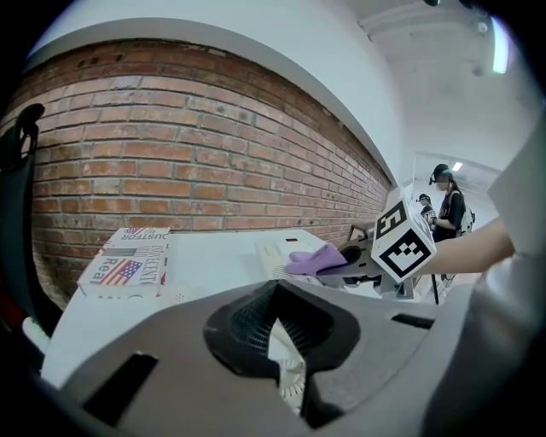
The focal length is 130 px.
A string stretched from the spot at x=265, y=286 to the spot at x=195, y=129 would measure 49 centimeters.
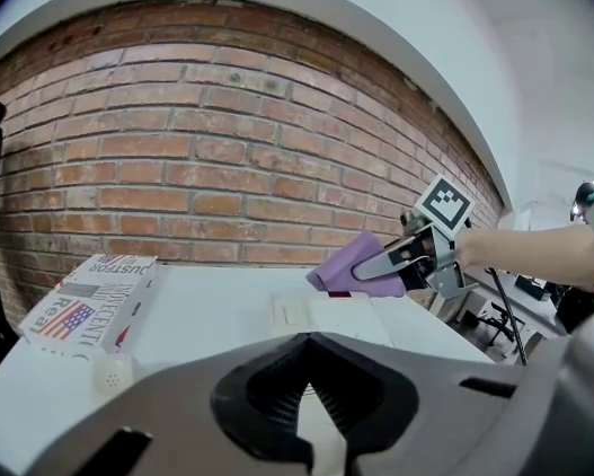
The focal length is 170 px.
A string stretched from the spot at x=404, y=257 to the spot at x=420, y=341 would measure 19 centimeters.
